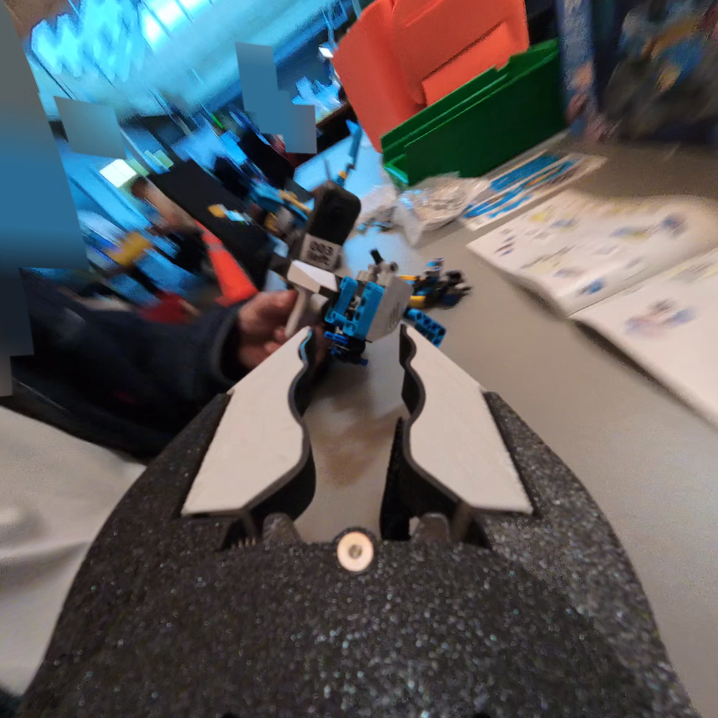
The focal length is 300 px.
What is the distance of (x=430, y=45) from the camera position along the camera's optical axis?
556 millimetres

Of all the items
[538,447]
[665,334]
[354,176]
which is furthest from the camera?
[354,176]

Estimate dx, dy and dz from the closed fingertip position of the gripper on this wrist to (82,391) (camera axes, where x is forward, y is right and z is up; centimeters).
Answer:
(15.3, -28.0, -4.8)

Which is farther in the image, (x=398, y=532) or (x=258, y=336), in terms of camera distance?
(x=258, y=336)

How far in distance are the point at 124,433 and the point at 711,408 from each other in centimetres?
47.6

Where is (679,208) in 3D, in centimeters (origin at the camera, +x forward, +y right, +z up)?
(24.5, 26.1, 12.3)

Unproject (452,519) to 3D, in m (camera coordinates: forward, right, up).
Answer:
(0.064, 0.020, -0.034)

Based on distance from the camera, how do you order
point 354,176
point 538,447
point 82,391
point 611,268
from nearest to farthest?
point 538,447, point 611,268, point 82,391, point 354,176

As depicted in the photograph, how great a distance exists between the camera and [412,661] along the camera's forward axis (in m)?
0.040

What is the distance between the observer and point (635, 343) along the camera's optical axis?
20.0 centimetres

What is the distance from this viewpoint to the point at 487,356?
0.261m

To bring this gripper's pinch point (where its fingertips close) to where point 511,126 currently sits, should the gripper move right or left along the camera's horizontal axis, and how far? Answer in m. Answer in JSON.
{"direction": "right", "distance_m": 0.240}

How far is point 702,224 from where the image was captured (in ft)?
0.759

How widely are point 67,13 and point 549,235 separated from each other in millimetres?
6246

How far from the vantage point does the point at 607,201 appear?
0.326m

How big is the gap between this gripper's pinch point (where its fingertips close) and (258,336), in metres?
0.189

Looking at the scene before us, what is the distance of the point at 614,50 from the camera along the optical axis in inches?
13.26

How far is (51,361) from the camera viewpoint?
0.283m

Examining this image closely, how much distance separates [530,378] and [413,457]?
19.6 cm

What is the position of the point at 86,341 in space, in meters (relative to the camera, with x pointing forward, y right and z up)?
(0.302, -0.273, 0.017)

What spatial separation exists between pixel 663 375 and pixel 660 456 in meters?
0.052

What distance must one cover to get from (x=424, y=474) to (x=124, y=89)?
23.710 feet

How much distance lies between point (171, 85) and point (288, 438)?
7105 millimetres

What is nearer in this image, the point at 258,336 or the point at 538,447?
the point at 538,447

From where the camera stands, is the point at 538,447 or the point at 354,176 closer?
the point at 538,447

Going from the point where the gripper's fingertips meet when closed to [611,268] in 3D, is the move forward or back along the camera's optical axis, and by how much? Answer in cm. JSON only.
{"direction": "forward", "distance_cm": 9.0}

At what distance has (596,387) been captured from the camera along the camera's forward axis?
0.203m
